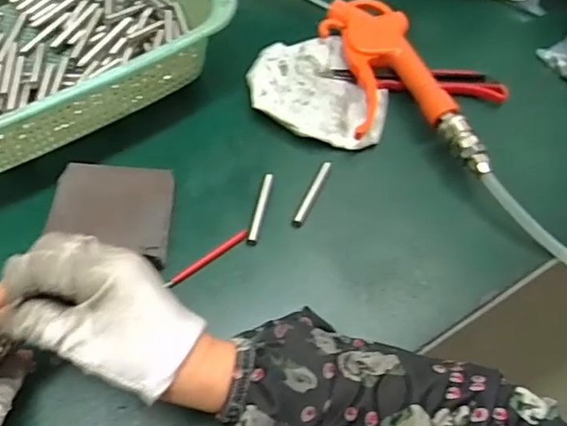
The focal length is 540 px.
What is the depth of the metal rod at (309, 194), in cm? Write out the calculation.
Edge pixels: (329, 161), (294, 226)
Actual size ≈ 5.6 cm
Size in pixels = √((329 - 294)² + (226 - 161)²) = 74 px
Depth = focal length · actual size / size in pixels = 540 · 5.6 / 74 = 40.9 cm
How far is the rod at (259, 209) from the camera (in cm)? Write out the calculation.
Edge pixels: (270, 173), (250, 244)
Actual size ≈ 5.5 cm
Size in pixels = √((270 - 250)² + (244 - 173)²) = 74 px
Depth = focal length · actual size / size in pixels = 540 · 5.5 / 74 = 40.1 cm
